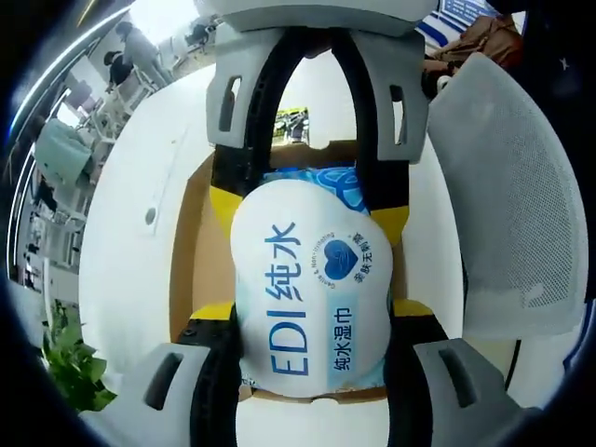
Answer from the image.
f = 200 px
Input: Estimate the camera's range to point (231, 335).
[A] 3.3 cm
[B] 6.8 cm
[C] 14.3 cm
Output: [B]
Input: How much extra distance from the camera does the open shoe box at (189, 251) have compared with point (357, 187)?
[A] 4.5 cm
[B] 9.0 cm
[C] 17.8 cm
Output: [C]
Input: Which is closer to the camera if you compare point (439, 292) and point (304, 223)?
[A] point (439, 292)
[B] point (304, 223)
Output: [B]
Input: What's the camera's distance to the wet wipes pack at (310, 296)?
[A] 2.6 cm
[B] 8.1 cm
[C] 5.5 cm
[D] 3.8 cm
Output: [B]
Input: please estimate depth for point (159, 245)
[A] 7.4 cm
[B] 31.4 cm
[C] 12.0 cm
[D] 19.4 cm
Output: [B]
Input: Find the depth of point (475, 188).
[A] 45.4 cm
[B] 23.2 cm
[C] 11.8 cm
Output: [B]
